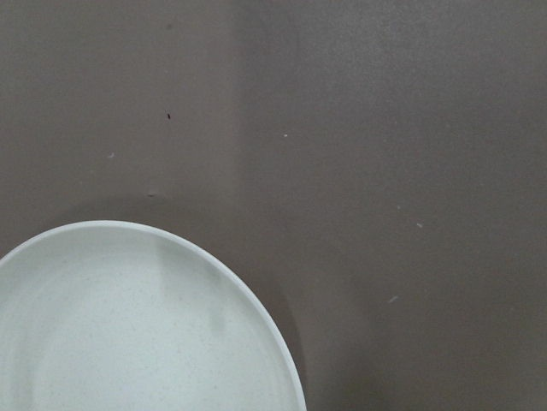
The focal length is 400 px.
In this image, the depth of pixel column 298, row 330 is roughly 205 mm.
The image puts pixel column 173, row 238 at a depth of 201 mm.
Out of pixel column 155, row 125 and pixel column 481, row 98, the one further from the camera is pixel column 155, row 125.
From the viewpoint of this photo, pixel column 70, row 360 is 226 mm away.
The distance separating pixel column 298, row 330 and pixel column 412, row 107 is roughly 126 mm.
